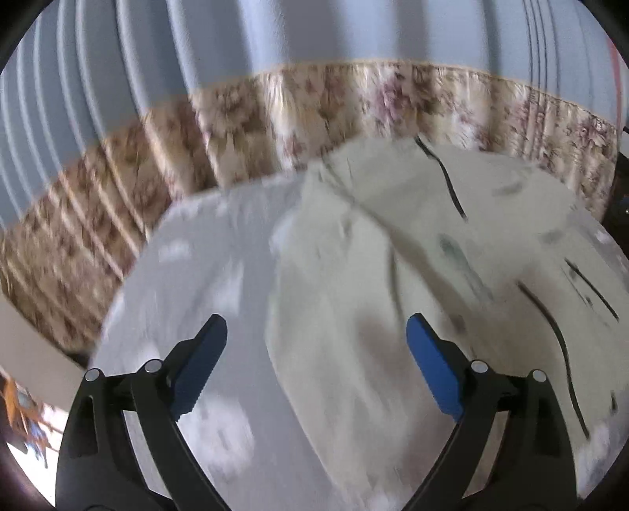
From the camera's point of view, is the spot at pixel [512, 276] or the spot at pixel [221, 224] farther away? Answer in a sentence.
Of the two, the spot at pixel [221, 224] and the spot at pixel [512, 276], the farther is the spot at pixel [221, 224].
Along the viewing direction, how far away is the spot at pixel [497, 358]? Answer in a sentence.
Relative to the camera, the spot at pixel [497, 358] sits at a depth of 165 mm.
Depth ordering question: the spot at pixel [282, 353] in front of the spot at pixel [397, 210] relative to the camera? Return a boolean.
true
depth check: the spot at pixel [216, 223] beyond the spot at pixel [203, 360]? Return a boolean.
true
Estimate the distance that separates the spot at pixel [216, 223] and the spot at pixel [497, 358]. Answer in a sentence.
Measured point to point, the spot at pixel [216, 223] and the spot at pixel [497, 358] are 472 mm apart.
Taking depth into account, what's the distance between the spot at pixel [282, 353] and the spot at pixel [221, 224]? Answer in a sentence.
Going straight from the spot at pixel [282, 353] to the spot at pixel [221, 224] covers 282 mm.
